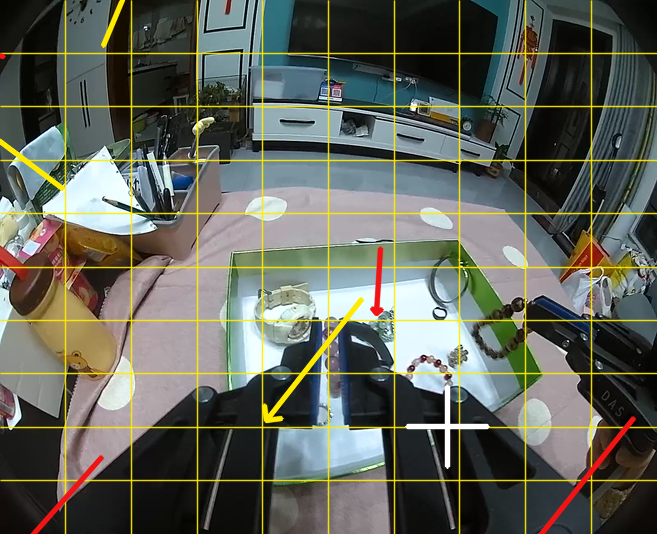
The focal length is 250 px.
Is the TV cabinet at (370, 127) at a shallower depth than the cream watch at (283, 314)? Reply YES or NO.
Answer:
NO
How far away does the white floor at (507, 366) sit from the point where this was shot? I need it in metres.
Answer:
0.21
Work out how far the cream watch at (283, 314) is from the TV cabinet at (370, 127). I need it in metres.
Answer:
1.76
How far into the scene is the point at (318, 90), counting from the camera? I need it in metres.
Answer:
1.39
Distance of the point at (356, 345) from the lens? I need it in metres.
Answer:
0.10
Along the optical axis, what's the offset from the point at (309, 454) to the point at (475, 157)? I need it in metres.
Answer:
1.63
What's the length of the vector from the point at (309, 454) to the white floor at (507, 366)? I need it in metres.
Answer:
0.23
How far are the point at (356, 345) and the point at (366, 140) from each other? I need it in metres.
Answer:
1.82
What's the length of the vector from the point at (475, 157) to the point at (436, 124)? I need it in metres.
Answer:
0.52
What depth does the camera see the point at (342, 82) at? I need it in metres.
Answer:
1.48
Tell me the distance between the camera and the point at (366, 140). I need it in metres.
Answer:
1.66
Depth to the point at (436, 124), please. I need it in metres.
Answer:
1.60
